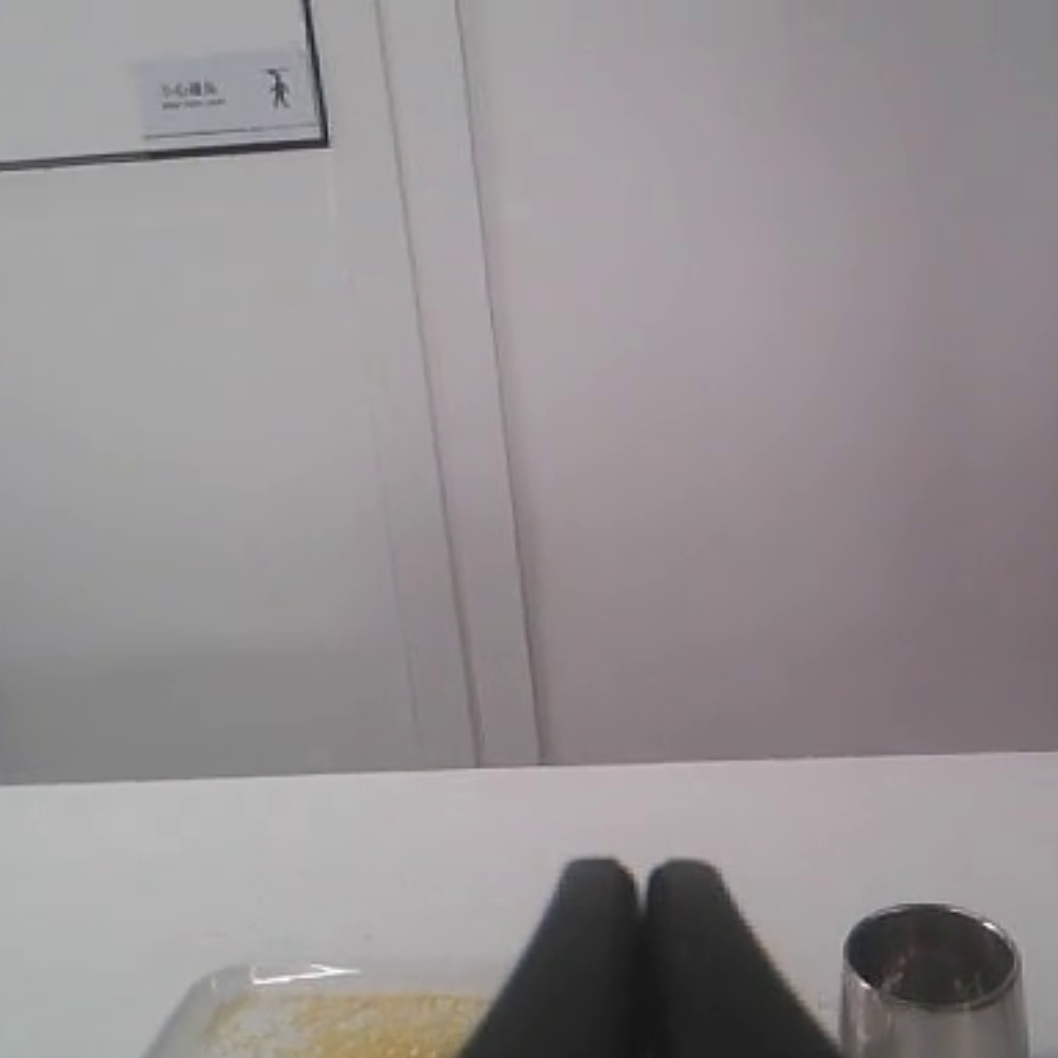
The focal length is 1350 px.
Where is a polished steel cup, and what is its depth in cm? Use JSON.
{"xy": [935, 1026], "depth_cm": 52.4}
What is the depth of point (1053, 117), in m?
1.099
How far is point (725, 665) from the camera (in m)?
1.309
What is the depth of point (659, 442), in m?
1.229
